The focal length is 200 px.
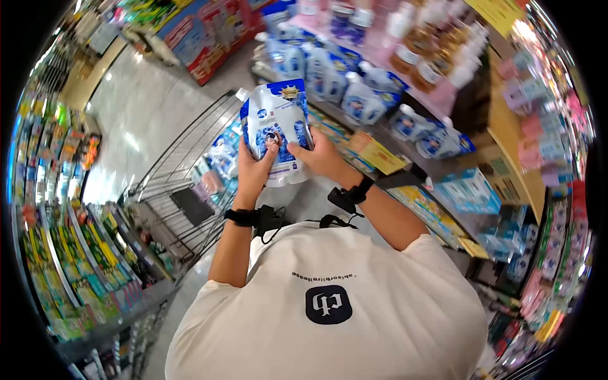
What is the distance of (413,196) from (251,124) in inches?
31.85

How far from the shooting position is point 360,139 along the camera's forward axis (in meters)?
0.677

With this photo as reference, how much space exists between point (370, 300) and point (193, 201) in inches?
38.12

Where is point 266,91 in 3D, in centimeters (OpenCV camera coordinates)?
(-8.2, -21.0, 37.9)

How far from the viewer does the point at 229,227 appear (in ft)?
1.254

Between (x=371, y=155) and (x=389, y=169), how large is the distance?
8.7cm

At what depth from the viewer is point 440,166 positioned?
1.981 feet

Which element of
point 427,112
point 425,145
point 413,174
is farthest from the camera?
point 413,174

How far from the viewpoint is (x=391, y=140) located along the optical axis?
63.4cm

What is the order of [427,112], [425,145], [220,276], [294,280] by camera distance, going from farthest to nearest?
1. [425,145]
2. [427,112]
3. [220,276]
4. [294,280]

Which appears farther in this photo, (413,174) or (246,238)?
(413,174)

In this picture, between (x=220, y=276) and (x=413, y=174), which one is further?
(x=413, y=174)

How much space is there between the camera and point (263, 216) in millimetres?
418

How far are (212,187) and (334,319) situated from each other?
3.053 ft

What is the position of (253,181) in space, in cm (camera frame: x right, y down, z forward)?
(-10.4, -1.4, 39.4)

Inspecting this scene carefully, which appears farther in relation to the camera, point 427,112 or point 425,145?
point 425,145

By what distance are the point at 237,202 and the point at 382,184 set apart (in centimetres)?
78.7

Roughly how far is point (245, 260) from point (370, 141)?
0.547 meters

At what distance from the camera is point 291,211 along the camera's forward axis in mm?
1441

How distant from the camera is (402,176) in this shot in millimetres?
716

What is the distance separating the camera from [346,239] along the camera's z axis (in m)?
0.378

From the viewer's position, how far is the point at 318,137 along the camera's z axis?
15.51 inches

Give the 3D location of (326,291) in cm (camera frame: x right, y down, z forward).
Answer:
(3.1, 14.4, 24.2)
